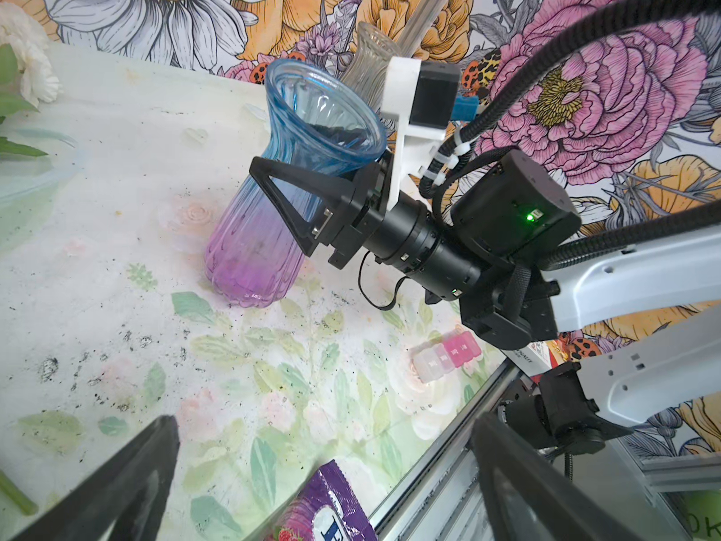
As viewed by the camera, the gripper fingers sit, relative to the stem near [11, 491], on the right.
With the purple vase near [318, 111] as the reference, the stem near [11, 491] lies to the left in the picture.
The stem near [11, 491] is the target; the vertical direction the purple vase near [318, 111] needs to travel in the image is down.
